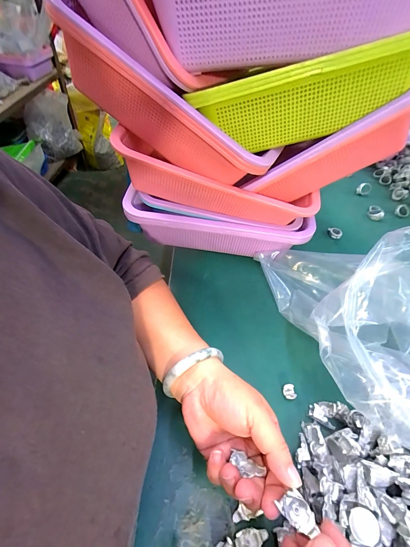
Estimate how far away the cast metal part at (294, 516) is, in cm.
18.3
